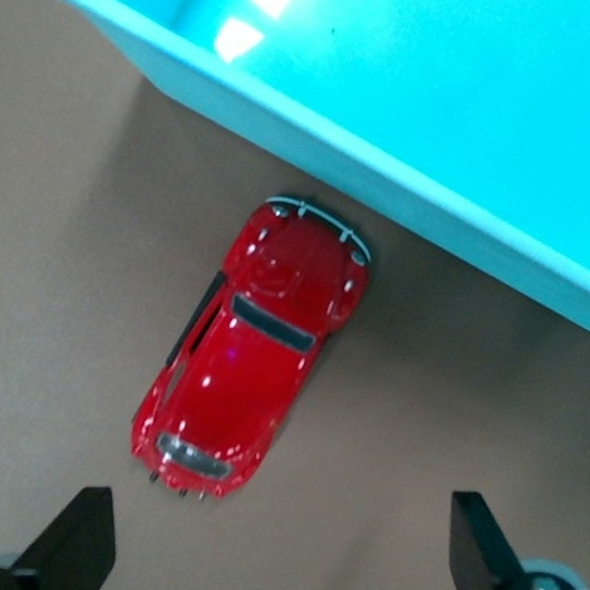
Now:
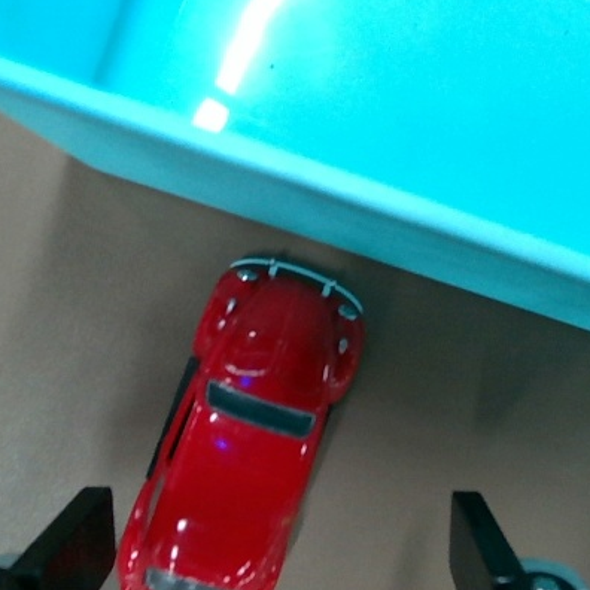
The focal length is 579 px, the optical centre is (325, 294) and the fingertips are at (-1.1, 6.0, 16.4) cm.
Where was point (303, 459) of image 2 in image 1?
[300, 371]
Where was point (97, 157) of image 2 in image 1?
[168, 84]
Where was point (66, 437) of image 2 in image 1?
[103, 318]
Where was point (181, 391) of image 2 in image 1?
[207, 297]
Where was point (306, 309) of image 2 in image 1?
[324, 249]
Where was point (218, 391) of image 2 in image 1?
[241, 302]
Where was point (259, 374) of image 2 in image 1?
[276, 296]
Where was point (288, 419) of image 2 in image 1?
[293, 336]
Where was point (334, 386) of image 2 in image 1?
[335, 318]
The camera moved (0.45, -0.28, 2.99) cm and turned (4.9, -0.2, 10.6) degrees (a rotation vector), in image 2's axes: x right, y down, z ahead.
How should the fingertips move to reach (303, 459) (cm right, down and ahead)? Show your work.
Same point in image 1: (300, 371)
Lens distortion: small
Corrected for the turn = (300, 371) rotated by (-4.9, 0.2, -10.6) degrees = (321, 425)
Shift in y = 425 - 459 = -34 px
Pixels from centre = 425 - 294 = 131 px
Depth = (focal length · move down - pixels from centre · move ahead) / shift = (579 · (-0.28) - 131 · 2.99) / (-34) = (-162.12 - 391.69) / (-34) = -553.81 / (-34) = 16.3 cm
Right of the camera = (x - centre x) · depth / focal length = (303 - 325) · 16.3 / 579 = -0.6 cm
Down from the camera = (y - centre y) · depth / focal length = (459 - 294) · 16.3 / 579 = 4.6 cm
Offset = (right, down, depth) - fingertips = (-0.6, 4.6, 16.3) - (-1.1, 6.0, 16.4) = (0.5, -1.4, -0.1) cm
Is that point where the fingertips would close? maybe
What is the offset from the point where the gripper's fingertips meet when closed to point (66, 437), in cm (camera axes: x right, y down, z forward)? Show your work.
Same point in image 1: (103, 318)
Lens distortion: small
Corrected for the turn = (103, 318) rotated by (-4.9, 0.2, -10.6) degrees = (116, 408)
Shift in x = 116 - 66 = 50 px
Pixels from centre = 116 - 325 = -209 px
Depth = (focal length · move right - pixels from centre · move ahead) / shift = (579 · 0.45 - (-209) · 2.99) / 50 = (260.55 - (-624.91)) / 50 = 885.46 / 50 = 17.7 cm
Right of the camera = (x - centre x) · depth / focal length = (66 - 325) · 17.7 / 579 = -7.9 cm
Down from the camera = (y - centre y) · depth / focal length = (437 - 294) · 17.7 / 579 = 4.4 cm
Offset = (right, down, depth) - fingertips = (-7.9, 4.4, 17.7) - (-1.1, 6.0, 16.4) = (-6.8, -1.6, 1.3) cm
Is that point where the fingertips would close? no
